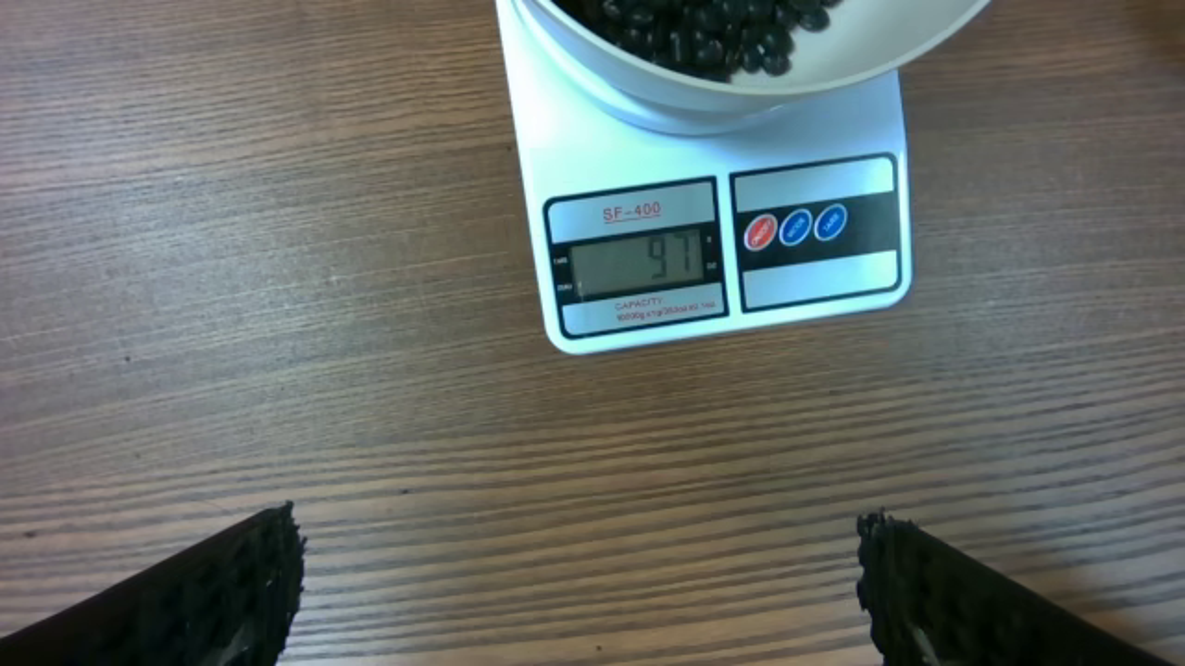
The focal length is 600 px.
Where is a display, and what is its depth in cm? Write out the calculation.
Position in the image: (656, 259)
Edges: (574, 272), (701, 254)
Apparent size = √((701 − 574)² + (272 − 254)²) = 128 px
True size ≈ 5.0 cm
Distance = focal length × true size / apparent size = 600 × 5.0 / 128 = 23.4 cm
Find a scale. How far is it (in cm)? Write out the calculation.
Position in the image: (723, 222)
Edges: (524, 180), (901, 124)
Apparent size = √((901 − 524)² + (180 − 124)²) = 381 px
True size ≈ 15.0 cm
Distance = focal length × true size / apparent size = 600 × 15.0 / 381 = 23.6 cm
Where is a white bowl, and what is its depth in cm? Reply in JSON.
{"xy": [885, 30], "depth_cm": 18.6}
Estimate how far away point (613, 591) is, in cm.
26.4
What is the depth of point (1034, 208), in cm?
26.5
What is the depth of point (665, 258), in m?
0.24
